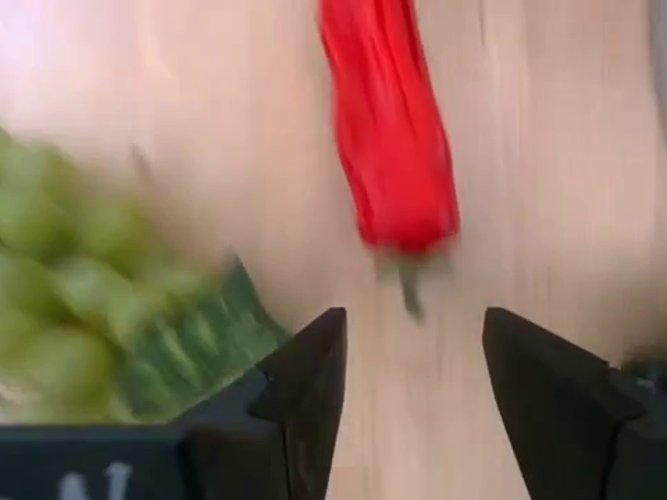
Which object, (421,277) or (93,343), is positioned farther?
(421,277)

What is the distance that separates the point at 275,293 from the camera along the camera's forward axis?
0.537ft

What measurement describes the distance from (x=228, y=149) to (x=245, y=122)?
0.01m

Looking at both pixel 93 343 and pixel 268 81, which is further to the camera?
pixel 268 81

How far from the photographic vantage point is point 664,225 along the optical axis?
0.14 metres

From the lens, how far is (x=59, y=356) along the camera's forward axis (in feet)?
0.41

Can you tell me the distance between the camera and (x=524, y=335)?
84 millimetres

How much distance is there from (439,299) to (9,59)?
0.18 meters

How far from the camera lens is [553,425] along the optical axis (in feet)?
0.23

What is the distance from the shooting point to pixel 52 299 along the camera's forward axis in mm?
130

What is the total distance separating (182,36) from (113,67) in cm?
2.8

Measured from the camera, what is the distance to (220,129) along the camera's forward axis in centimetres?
16.4

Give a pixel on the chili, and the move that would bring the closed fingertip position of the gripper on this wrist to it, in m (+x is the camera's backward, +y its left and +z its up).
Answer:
[388,125], offset (-0.021, 0.005, 0.054)

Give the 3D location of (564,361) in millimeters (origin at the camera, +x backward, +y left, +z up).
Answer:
(-73, -39, -19)

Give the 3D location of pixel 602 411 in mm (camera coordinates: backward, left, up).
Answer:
(-58, -37, -22)

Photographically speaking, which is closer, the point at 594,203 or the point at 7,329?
the point at 7,329

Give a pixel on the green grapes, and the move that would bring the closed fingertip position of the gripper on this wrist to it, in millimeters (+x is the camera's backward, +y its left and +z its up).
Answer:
(45,290), offset (-22, 99, 7)

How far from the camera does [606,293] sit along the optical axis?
0.15m

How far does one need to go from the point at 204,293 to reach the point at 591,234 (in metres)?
0.13
